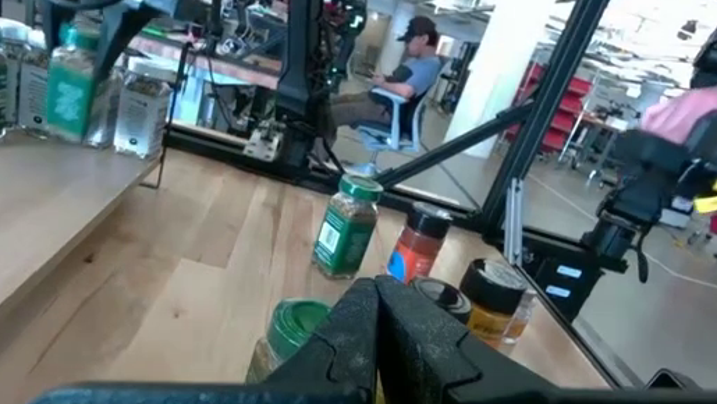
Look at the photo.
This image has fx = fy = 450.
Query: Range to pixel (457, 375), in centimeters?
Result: ~6.0 cm
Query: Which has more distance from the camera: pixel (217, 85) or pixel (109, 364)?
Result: Pixel (217, 85)
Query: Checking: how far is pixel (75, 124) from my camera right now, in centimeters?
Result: ~46.3 cm
